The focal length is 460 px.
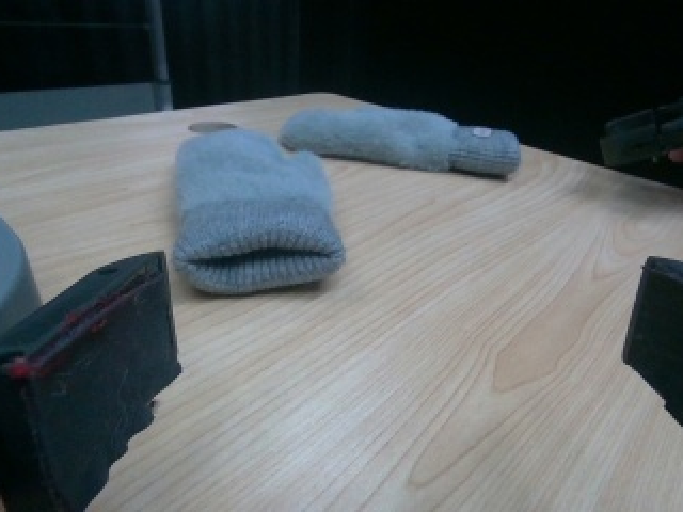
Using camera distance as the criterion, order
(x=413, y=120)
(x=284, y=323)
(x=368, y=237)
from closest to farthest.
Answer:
1. (x=284, y=323)
2. (x=368, y=237)
3. (x=413, y=120)

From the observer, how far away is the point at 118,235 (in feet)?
0.905

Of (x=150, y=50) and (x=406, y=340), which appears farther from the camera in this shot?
(x=150, y=50)

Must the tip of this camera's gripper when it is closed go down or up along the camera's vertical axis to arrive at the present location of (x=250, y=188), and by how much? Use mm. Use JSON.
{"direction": "up", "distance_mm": 47}

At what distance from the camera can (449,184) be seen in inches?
15.58

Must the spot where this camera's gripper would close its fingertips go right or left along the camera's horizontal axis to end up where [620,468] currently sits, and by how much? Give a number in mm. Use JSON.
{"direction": "right", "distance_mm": 83}

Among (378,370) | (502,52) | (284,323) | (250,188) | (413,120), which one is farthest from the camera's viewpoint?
(502,52)

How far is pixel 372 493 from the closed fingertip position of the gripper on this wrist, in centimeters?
7.4

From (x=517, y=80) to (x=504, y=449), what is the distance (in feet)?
1.961

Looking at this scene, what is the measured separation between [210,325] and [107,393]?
0.486ft

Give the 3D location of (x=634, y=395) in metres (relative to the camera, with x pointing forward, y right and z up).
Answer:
(0.187, 0.122, -0.058)

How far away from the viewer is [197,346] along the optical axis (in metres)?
0.198

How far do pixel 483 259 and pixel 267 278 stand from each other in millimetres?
136

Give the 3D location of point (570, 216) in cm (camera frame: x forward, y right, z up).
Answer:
(35.3, 17.8, 3.1)

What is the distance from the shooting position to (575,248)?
30.4 centimetres

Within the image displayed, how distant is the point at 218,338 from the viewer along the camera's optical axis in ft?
0.668

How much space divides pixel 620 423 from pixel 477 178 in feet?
0.915

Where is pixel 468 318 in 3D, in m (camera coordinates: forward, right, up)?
(0.228, 0.063, -0.031)

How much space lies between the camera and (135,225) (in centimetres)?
29.0

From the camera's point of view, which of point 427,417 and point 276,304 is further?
point 276,304

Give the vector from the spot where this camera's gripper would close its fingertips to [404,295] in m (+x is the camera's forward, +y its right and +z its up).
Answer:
(0.130, 0.020, -0.013)

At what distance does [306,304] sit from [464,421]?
94 mm

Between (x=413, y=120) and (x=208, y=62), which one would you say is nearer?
(x=413, y=120)

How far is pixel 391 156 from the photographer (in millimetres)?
418

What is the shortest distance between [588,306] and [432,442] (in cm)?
13.6

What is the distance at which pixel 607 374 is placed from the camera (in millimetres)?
197

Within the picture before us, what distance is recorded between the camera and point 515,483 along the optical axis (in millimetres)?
149
